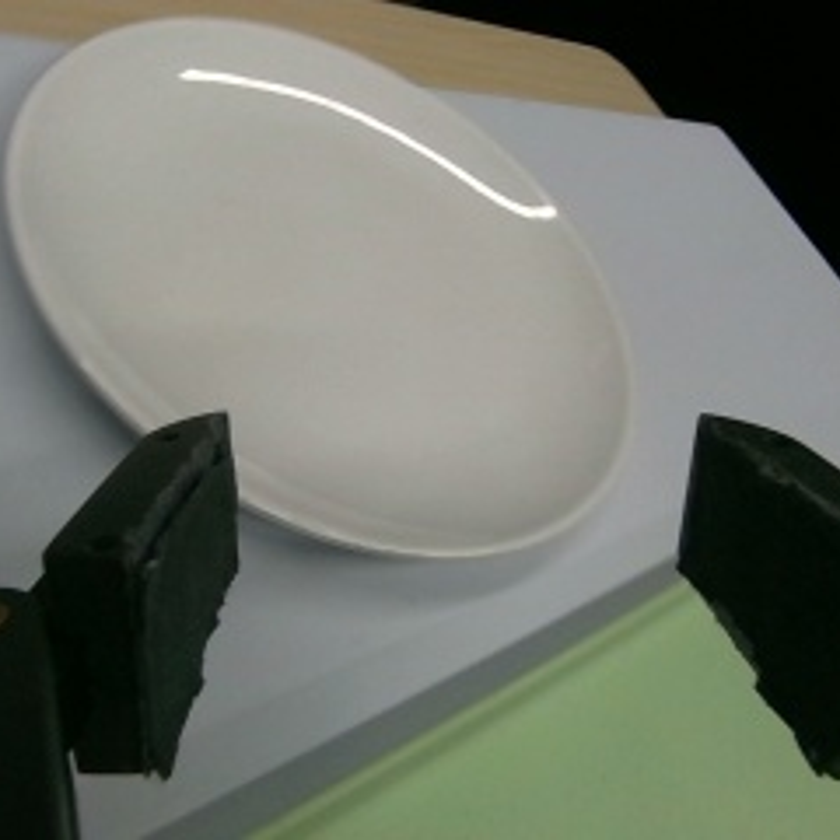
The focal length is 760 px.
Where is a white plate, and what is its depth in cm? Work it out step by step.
Position in the image: (320, 281)
Edge pixels: (34, 87), (600, 481)
Span in pixels = √((600 - 34)² + (481 - 87)²) = 690 px
True span ≈ 19.9 cm
Distance = focal length × true span / span in pixels = 760 × 19.9 / 690 = 21.9 cm
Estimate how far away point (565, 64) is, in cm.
50.1
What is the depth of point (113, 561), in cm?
6.6
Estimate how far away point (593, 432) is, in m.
0.248
